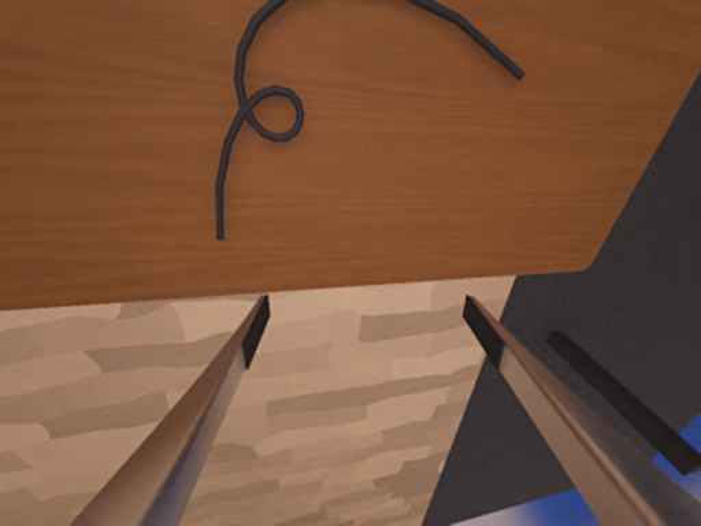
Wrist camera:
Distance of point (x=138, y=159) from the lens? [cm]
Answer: 18.9 cm.
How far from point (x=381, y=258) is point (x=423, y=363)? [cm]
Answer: 16.6 cm.
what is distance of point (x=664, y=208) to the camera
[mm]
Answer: 1666 mm.
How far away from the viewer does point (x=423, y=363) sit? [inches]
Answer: 14.3 in.
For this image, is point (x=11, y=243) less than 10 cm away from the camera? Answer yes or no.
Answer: No.
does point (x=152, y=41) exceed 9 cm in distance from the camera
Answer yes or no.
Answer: Yes.
